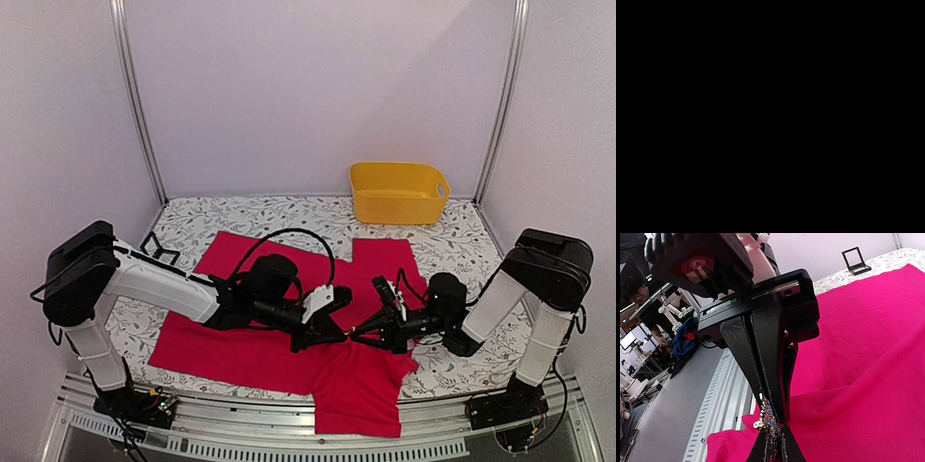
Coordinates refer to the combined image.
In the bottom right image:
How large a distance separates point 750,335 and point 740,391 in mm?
219

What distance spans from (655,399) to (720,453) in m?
0.54

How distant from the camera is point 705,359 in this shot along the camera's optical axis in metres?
0.54

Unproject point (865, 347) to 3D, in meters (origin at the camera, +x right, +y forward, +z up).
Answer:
(0.141, 0.223, -0.002)

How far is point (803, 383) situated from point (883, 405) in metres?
0.12

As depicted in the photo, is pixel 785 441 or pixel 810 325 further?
pixel 810 325

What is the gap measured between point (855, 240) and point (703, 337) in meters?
0.74

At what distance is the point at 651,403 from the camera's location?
52.2 cm

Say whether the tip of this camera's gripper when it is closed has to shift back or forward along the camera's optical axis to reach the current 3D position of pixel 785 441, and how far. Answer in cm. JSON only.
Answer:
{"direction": "back", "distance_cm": 2.2}

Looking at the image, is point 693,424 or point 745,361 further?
point 693,424

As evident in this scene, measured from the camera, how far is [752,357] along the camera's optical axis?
4.07 inches

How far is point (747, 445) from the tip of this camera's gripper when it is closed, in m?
0.13

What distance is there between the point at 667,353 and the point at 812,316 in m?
3.82

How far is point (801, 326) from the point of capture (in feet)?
0.48

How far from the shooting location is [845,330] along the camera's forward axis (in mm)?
280

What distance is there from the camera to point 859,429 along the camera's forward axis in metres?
0.14

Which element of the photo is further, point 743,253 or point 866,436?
point 866,436

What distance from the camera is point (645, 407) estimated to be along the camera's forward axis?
51.8cm

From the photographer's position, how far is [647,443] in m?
0.30

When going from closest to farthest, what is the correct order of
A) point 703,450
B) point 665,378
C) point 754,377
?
point 754,377 < point 703,450 < point 665,378

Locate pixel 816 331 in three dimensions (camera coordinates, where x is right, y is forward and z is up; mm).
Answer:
(40, 147, 14)

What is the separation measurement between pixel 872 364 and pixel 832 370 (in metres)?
0.06

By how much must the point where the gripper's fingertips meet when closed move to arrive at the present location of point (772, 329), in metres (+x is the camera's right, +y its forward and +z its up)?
(-0.002, 0.009, 0.063)

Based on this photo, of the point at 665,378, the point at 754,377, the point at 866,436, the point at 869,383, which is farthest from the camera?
the point at 665,378

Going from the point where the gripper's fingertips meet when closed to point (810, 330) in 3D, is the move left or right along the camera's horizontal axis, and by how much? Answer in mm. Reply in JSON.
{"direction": "right", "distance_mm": 32}

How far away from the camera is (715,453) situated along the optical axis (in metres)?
0.19

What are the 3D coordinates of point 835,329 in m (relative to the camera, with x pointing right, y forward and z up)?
(0.119, 0.298, 0.033)
